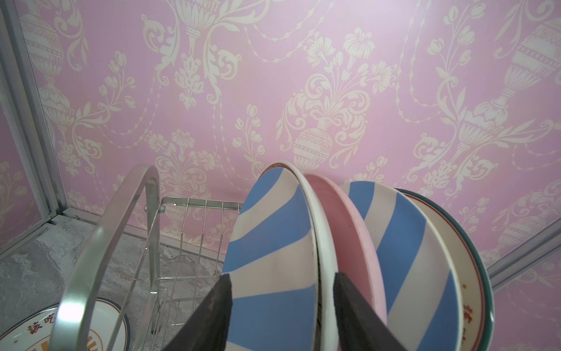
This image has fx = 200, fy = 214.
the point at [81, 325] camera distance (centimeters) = 10.2
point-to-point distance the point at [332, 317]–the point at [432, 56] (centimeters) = 41.0
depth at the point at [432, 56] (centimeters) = 33.1
